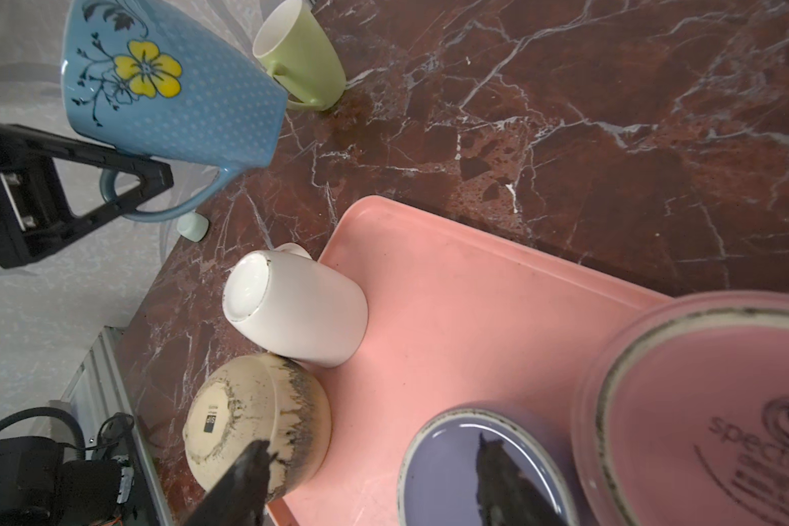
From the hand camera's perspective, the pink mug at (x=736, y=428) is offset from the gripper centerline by 11 millimetres up.
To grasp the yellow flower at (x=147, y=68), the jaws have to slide left.
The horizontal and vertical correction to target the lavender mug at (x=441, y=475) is 31 millimetres right and 59 millimetres down.
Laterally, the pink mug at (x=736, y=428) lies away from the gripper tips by 96 millimetres right.
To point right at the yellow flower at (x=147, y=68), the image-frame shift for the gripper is up.
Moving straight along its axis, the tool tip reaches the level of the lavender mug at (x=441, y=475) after 33 millimetres.
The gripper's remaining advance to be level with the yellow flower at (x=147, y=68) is 130 millimetres.
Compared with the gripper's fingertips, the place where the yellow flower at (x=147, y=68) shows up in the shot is higher.
